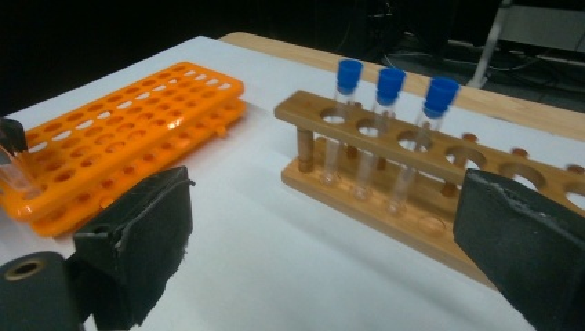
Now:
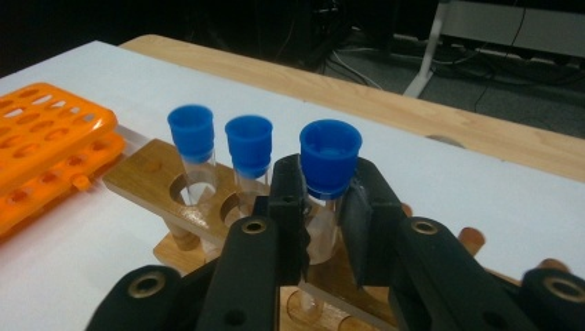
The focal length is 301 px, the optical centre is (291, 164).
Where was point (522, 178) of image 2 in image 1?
[567, 147]
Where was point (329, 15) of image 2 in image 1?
[383, 20]
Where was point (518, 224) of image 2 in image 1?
hidden
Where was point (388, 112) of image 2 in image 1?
hidden
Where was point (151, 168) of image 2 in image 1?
[303, 105]
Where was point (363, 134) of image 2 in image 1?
hidden
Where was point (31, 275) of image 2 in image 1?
[197, 184]
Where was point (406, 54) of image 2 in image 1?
[460, 60]
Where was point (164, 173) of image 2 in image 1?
[313, 107]
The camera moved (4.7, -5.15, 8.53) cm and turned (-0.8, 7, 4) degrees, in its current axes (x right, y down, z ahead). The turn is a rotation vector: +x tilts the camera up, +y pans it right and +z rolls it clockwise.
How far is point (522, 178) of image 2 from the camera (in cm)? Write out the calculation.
In image 1: (567, 147)
Lens distortion: small
Corrected for the turn = (567, 147) rotated by (0.8, -7, -4) degrees = (504, 128)
Shift in y = 128 − 178 = -50 px
Pixels from centre = 128 − 164 = -36 px
Depth = (focal length × move down − pixels from centre × move ahead) / shift = (301 × (-5.15) − (-36) × 8.53) / (-50) = (-1550.15 − (-307.08)) / (-50) = -1243.07 / (-50) = 24.9 cm
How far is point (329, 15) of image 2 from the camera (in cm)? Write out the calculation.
In image 1: (383, 20)
Lens distortion: small
Corrected for the turn = (383, 20) rotated by (0.8, -7, -4) degrees = (334, 14)
Shift in x = 334 − 329 = 5 px, too small to triangulate
Depth ≈ 168.2 cm
